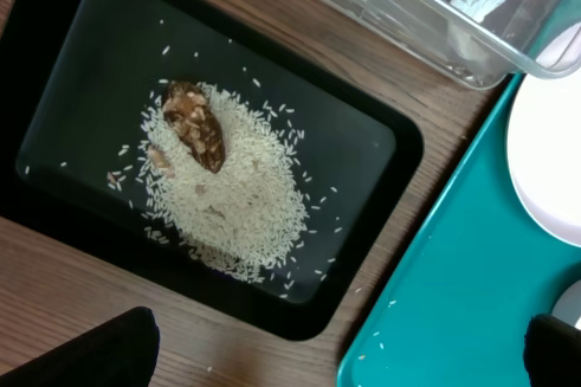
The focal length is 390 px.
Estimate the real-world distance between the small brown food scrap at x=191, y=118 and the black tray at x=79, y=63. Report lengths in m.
0.092
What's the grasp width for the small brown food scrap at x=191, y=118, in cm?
2.8
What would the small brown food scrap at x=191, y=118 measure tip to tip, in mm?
69
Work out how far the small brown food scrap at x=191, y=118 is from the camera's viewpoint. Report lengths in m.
0.262
